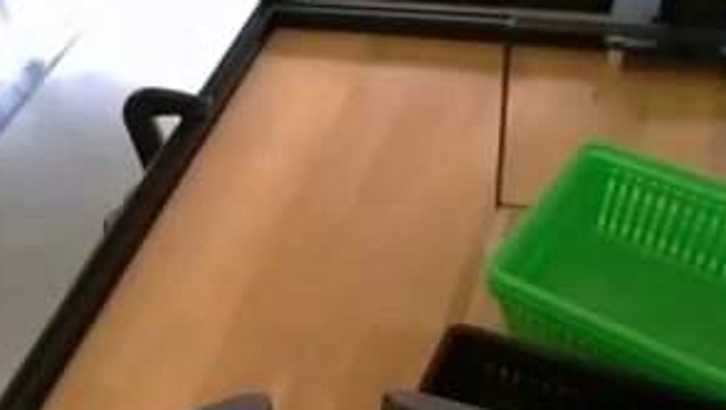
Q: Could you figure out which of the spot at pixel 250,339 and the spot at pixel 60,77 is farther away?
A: Probably the spot at pixel 60,77.
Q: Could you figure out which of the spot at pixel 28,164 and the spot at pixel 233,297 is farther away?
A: Probably the spot at pixel 28,164.
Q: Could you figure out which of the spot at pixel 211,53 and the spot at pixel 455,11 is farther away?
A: Probably the spot at pixel 211,53.
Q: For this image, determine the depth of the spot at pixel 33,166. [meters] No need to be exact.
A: It's about 1.9 m away.
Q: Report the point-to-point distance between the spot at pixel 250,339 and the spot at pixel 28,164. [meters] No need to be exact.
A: That's roughly 1.6 m.
